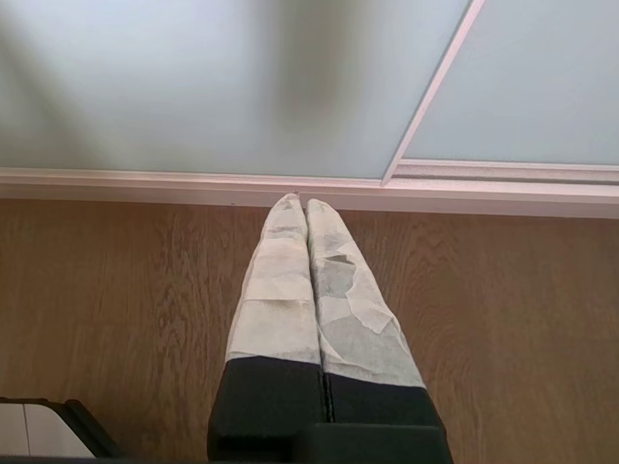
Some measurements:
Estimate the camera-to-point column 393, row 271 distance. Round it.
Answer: 0.78 meters
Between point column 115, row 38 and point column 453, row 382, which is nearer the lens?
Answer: point column 115, row 38
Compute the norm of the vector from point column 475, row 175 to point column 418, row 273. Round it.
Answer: 0.19 meters
